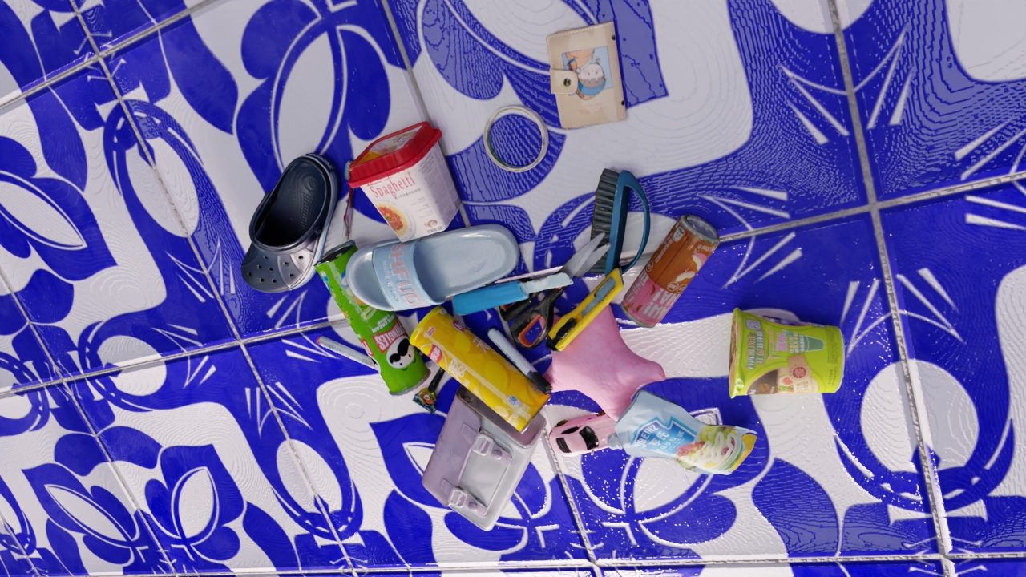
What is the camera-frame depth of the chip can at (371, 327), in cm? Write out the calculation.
Edges: (331, 249), (414, 389)
Physical size across the line of sight ≈ 24.3 cm
Size in the image = √((414 - 331)² + (389 - 249)²) = 163 px
Focal length ≈ 740 px
Depth = focal length × physical size / size in the image = 740 × 24.3 / 163 = 110.3 cm
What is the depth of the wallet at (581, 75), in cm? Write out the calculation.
Edges: (579, 27), (592, 126)
Physical size across the line of sight ≈ 11.9 cm
Size in the image = √((592 - 579)² + (126 - 27)²) = 100 px
Depth = focal length × physical size / size in the image = 740 × 11.9 / 100 = 88.1 cm
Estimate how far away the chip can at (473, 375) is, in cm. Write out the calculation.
Edges: (421, 320), (536, 414)
Physical size across the line of sight ≈ 21.5 cm
Size in the image = √((536 - 421)² + (414 - 320)²) = 149 px
Depth = focal length × physical size / size in the image = 740 × 21.5 / 149 = 106.8 cm
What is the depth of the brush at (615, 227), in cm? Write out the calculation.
Edges: (613, 170), (606, 274)
Physical size across the line of sight ≈ 13.1 cm
Size in the image = √((613 - 606)² + (274 - 170)²) = 104 px
Depth = focal length × physical size / size in the image = 740 × 13.1 / 104 = 93.2 cm
